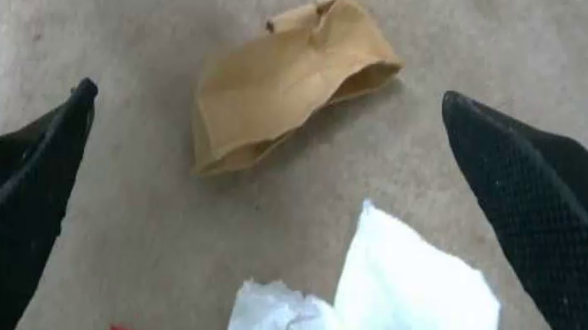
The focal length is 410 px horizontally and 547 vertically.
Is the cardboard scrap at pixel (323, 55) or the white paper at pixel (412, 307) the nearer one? I'd say the white paper.
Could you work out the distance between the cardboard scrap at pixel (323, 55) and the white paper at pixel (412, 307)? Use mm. I'd say 163mm.
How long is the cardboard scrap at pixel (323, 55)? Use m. Around 0.180m long.
